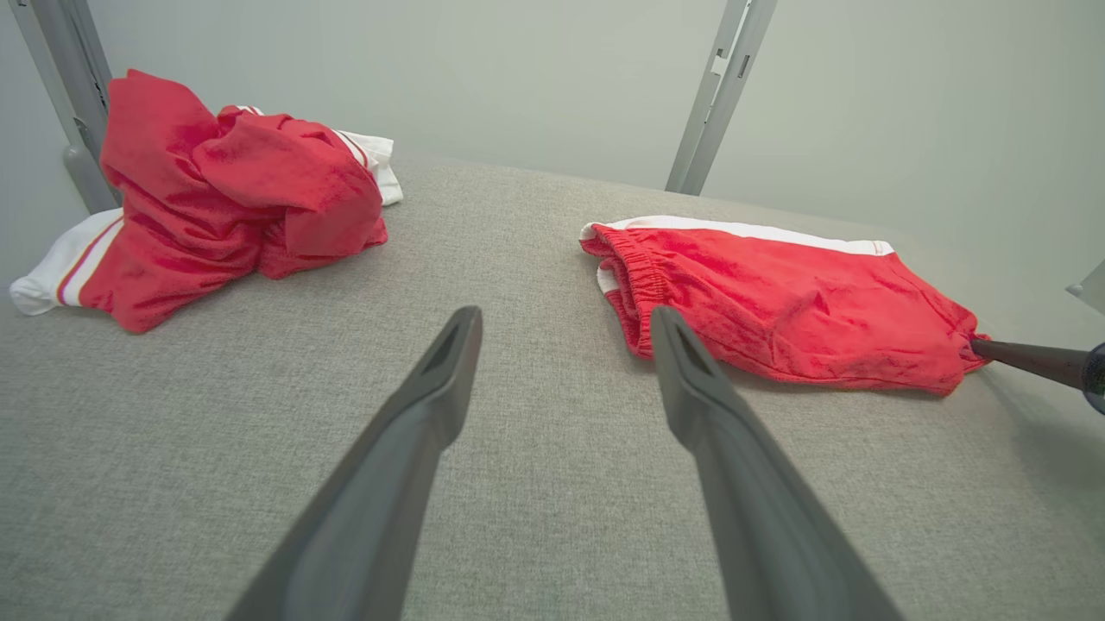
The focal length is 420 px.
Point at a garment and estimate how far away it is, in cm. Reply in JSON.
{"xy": [807, 307], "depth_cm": 26.3}
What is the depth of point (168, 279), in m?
0.216
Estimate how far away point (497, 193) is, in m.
0.400
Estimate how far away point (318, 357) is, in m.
0.221
